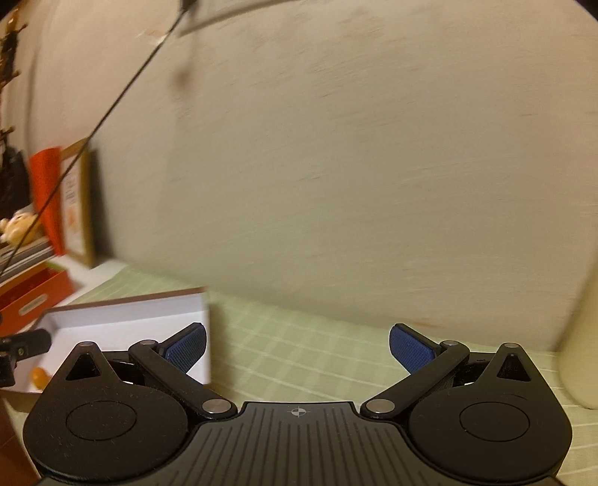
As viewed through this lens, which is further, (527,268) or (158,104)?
(158,104)

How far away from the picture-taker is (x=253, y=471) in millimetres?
39

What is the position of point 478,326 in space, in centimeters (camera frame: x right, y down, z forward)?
(27.2, 9.8, 34.3)

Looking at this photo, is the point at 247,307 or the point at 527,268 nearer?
the point at 527,268

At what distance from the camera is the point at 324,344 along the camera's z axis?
14.37 inches

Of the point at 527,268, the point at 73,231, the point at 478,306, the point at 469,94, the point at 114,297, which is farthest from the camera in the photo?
the point at 73,231

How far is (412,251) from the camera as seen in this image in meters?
0.354

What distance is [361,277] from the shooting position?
1.313 feet

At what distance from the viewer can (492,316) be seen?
32.8cm

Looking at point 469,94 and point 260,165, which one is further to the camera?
point 260,165

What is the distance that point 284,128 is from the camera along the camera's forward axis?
362mm

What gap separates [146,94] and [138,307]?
1.373 feet

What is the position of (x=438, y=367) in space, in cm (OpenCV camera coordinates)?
(4.3, 3.3, 7.2)

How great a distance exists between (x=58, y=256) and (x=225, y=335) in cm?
79.2

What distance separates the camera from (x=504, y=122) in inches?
9.35

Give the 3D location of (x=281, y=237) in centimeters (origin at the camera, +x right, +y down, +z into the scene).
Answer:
(-2.1, -3.5, 43.1)

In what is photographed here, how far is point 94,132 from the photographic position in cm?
34.8

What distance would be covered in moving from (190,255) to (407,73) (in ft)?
1.610

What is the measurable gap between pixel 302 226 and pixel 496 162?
28.7 centimetres

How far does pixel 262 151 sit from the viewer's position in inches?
15.33

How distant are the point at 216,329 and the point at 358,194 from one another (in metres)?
0.282

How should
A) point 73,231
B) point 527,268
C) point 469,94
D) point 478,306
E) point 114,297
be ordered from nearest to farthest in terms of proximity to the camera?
1. point 469,94
2. point 527,268
3. point 478,306
4. point 114,297
5. point 73,231

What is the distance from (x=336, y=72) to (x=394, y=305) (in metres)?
0.337
